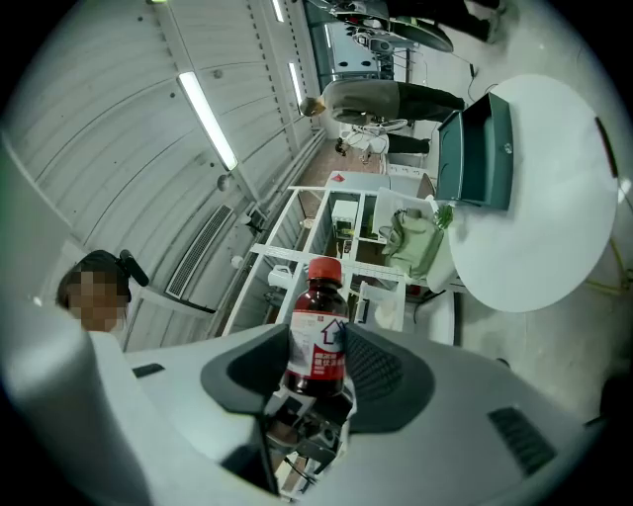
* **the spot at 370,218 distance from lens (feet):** 5.7
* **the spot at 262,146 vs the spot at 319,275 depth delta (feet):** 7.5
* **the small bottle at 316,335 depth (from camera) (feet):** 0.3
